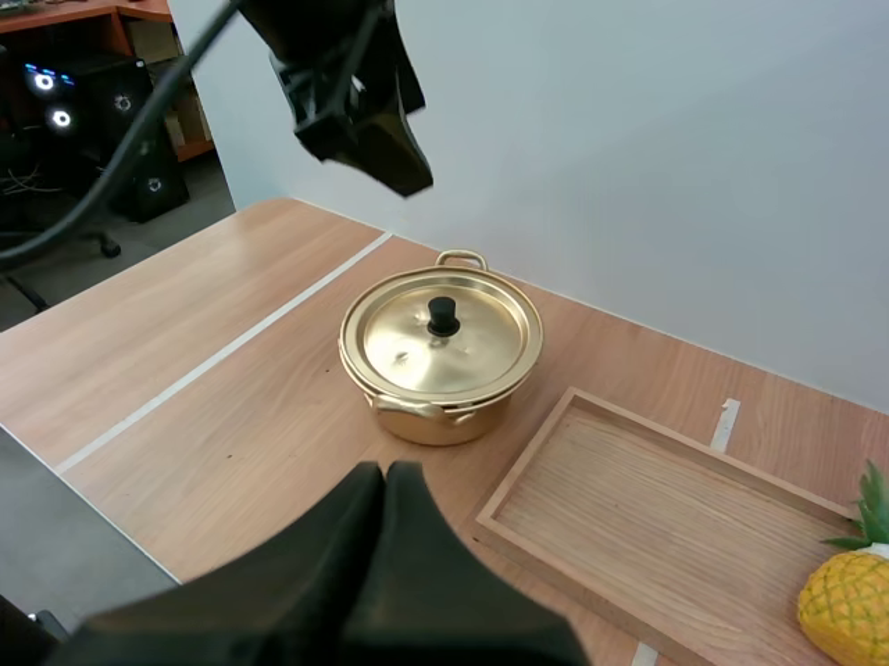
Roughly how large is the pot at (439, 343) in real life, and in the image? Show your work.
Actual size ≈ 16.6 cm
Opposite edges: (399, 275), (496, 425)
Apparent size = sqrt((496 - 399)^2 + (425 - 275)^2) = 179 px
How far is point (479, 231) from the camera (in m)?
0.636
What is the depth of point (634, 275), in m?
0.556
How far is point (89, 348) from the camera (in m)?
0.550
